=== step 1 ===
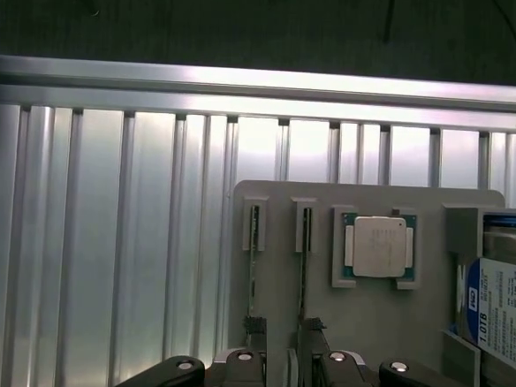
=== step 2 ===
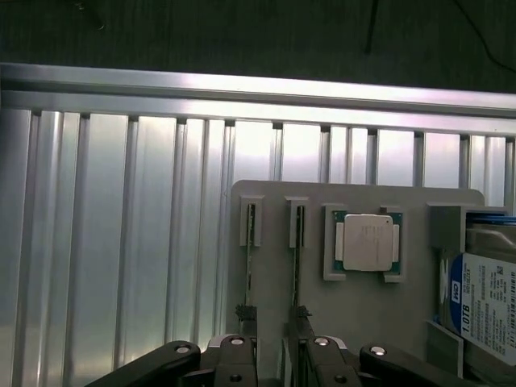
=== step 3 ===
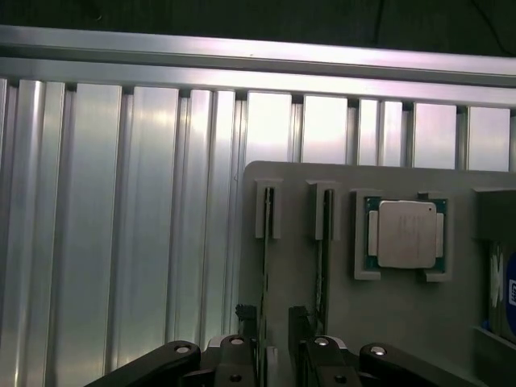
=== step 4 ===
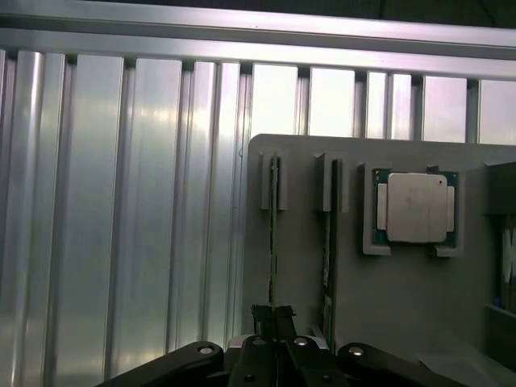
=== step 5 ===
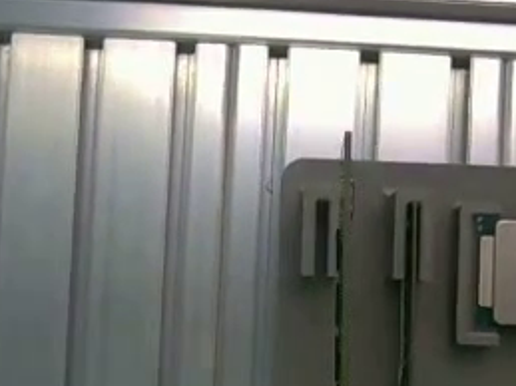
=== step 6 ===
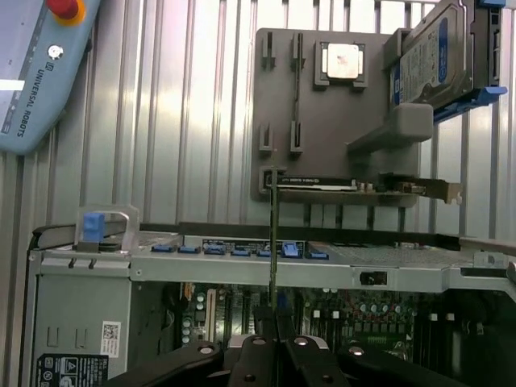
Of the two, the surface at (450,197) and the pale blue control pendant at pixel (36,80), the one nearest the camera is the surface at (450,197).
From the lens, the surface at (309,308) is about 0.37 m away.
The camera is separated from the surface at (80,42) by 0.36 m.
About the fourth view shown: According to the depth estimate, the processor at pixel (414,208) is 0.20 m from the camera.
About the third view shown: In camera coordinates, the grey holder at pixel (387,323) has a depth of 0.21 m.
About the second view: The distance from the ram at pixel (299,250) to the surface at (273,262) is 0.03 m.
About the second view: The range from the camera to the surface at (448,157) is 0.27 m.
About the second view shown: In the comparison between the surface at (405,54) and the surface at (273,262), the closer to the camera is the surface at (273,262).
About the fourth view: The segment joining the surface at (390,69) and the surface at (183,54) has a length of 0.14 m.
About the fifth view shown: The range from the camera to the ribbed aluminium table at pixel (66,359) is 0.33 m.
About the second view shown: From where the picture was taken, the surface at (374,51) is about 1.14 m away.
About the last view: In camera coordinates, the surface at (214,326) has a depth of 0.37 m.
